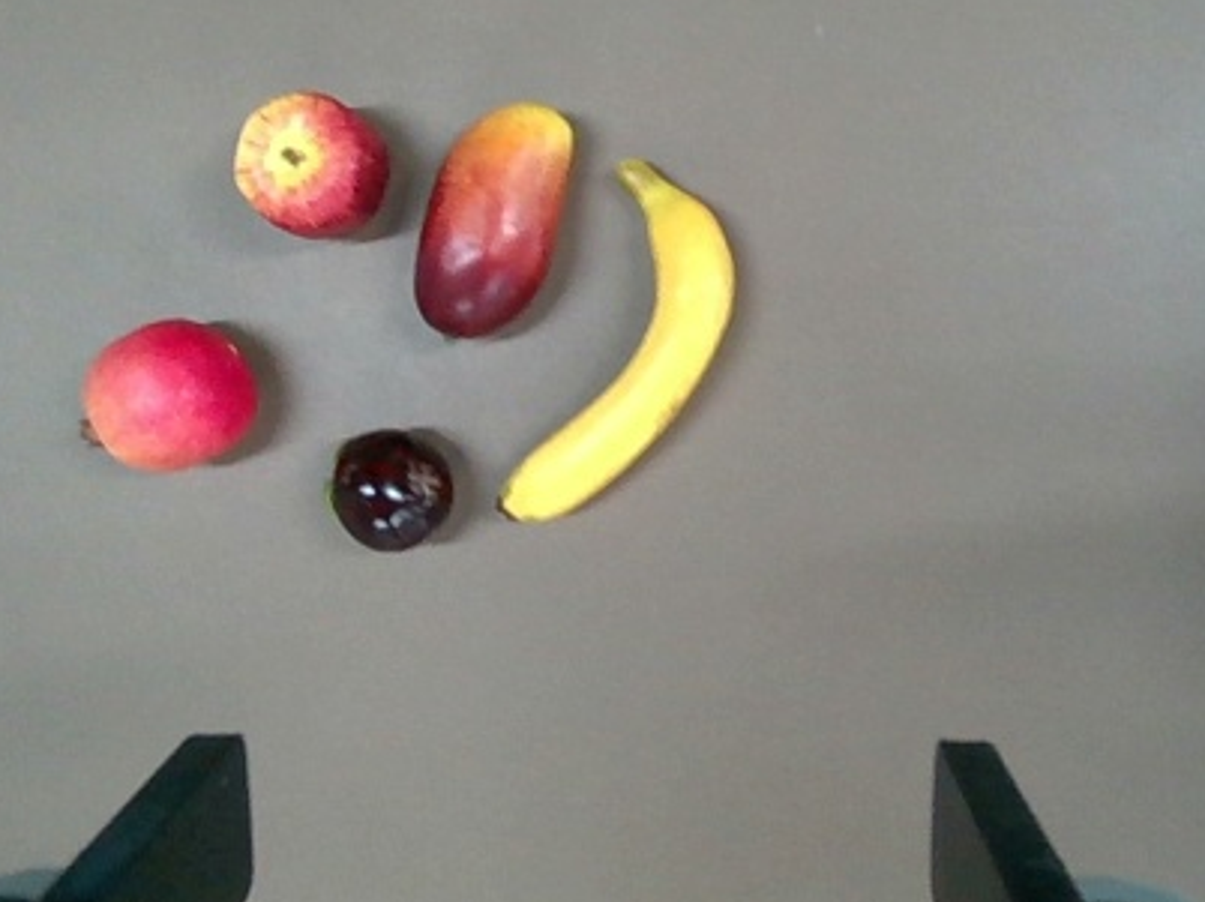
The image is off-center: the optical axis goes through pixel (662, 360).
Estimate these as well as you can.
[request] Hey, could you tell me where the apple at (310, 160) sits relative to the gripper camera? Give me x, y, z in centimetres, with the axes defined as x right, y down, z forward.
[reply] [-16.7, -9.5, 54.8]
